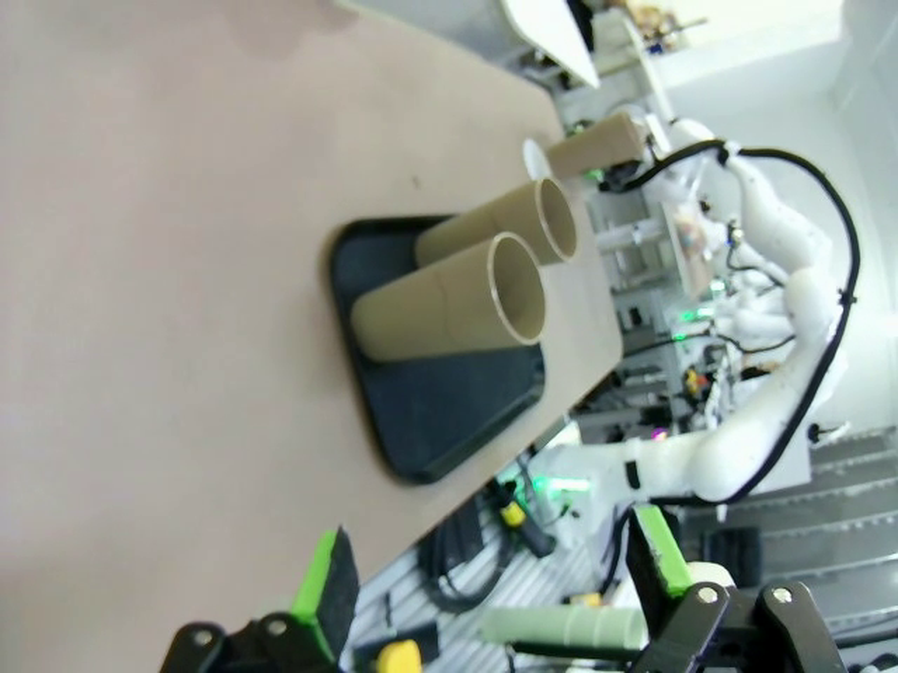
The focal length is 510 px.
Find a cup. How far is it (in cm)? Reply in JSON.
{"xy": [479, 300], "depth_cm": 35.3}
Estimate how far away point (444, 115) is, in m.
0.64
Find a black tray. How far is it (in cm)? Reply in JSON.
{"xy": [435, 407], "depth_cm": 52.0}
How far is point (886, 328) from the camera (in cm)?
312.5
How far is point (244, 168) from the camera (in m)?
0.38
